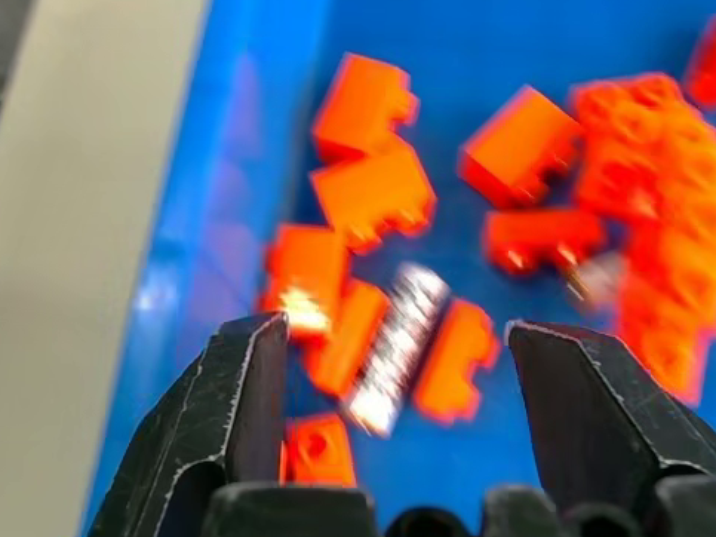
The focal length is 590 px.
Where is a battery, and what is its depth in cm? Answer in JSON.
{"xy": [374, 402], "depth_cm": 14.6}
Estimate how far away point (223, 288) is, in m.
0.14
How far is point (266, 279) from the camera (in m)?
0.16
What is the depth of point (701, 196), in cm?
13.5
